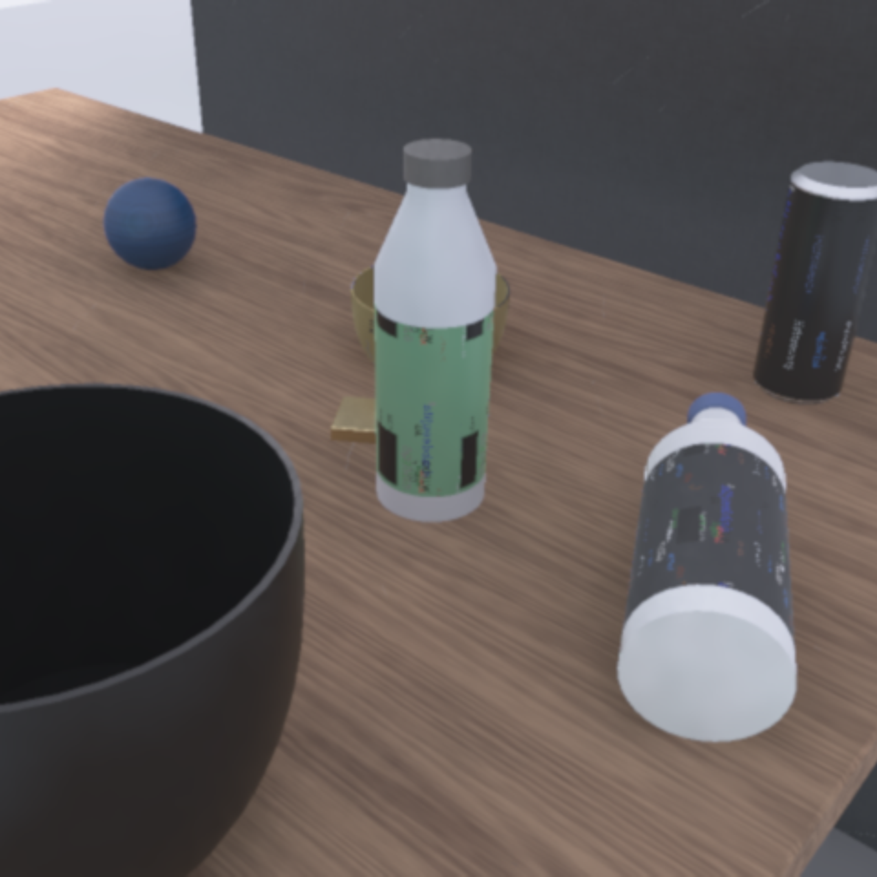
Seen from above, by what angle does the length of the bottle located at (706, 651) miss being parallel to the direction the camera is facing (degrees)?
about 13°
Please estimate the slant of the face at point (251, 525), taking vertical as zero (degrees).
about 5°
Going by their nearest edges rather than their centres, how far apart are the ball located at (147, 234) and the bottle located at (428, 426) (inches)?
about 11.6 inches
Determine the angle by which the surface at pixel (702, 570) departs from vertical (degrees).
about 79°
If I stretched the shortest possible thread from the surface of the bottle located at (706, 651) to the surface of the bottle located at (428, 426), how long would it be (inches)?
about 3.1 inches
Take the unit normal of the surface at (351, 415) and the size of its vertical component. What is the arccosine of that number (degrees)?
about 0°
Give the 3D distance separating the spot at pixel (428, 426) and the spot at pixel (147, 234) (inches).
about 13.7 inches
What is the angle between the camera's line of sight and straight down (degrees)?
about 58°
